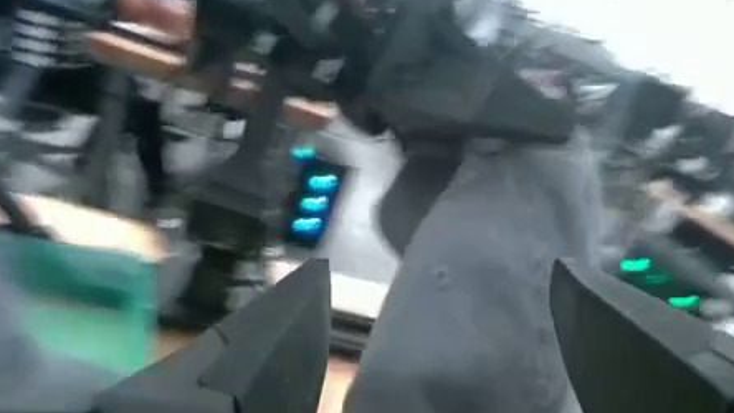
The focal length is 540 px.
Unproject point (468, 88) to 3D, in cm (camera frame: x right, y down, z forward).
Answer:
(4.2, -4.8, 21.7)

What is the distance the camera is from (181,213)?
1.757 ft

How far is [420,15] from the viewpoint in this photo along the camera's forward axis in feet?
0.731

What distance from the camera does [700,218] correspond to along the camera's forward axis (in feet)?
10.132

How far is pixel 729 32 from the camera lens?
11.558 ft

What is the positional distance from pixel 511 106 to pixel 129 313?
0.469 meters

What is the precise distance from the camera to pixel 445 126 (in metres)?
0.218

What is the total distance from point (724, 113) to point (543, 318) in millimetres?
4251

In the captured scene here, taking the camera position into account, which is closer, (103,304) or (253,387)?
(253,387)

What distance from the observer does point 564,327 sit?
9.8 centimetres

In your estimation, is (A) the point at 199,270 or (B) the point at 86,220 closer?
(A) the point at 199,270

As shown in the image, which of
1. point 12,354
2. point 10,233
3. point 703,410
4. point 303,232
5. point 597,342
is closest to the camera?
point 703,410

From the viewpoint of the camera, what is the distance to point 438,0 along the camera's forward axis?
22.7cm

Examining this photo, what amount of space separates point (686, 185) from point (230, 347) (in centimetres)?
393.5

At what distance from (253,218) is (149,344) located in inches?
6.04

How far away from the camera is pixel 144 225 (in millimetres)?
720

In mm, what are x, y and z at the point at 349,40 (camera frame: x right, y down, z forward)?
(-7, -69, 221)

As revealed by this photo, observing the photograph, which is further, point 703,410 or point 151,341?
point 151,341

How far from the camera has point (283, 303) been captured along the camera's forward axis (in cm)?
8.4

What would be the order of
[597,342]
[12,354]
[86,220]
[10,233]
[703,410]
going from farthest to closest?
[86,220] > [10,233] > [12,354] > [597,342] > [703,410]

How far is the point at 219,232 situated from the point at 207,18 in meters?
0.287

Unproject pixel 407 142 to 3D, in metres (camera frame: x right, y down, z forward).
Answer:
(0.018, -0.028, 0.236)

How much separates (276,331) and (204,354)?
1.4cm
